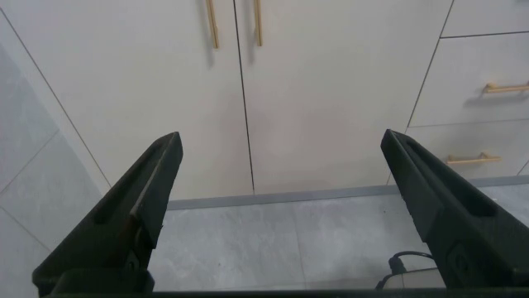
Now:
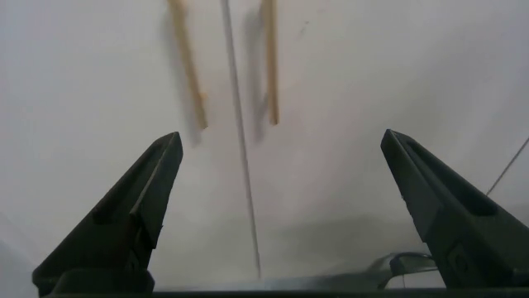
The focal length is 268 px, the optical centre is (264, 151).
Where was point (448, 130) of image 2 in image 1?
[366, 59]
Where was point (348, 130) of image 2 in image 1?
[303, 56]
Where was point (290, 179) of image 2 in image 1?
[270, 91]
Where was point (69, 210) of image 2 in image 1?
[134, 110]
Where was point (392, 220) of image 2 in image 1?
[344, 134]
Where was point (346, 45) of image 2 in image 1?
out of view
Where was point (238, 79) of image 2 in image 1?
[238, 20]
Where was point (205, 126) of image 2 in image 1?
[217, 46]
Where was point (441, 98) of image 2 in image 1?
[357, 36]
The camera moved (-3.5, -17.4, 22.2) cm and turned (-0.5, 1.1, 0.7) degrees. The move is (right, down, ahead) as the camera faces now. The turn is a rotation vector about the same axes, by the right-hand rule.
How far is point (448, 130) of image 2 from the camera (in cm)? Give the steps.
Same point in image 1: (366, 59)
Lens distortion: small
With the camera's turn undone = (366, 59) rotated by (0.5, -1.1, -0.7) degrees = (359, 56)
Parallax in x = 359 − 448 = -89 px
Pixels from centre = 359 − 264 = 95 px
Depth = (focal length × move right − pixels from centre × move ahead) / parallax = (268 × (-3.5) − 95 × 22.2) / (-89) = (-938 − 2109) / (-89) = -3047 / (-89) = 34.2 cm
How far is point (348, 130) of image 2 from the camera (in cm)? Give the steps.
Same point in image 1: (303, 56)
Lens distortion: small
With the camera's turn undone = (303, 56) rotated by (0.5, -1.1, -0.7) degrees = (297, 53)
Parallax in y = 53 − 130 = -77 px
Pixels from centre = 53 − 151 = -98 px
Depth = (focal length × move down − pixels from centre × move ahead) / parallax = (268 × (-17.4) − (-98) × 22.2) / (-77) = (-4663.2 − (-2175.6)) / (-77) = -2487.6 / (-77) = 32.3 cm
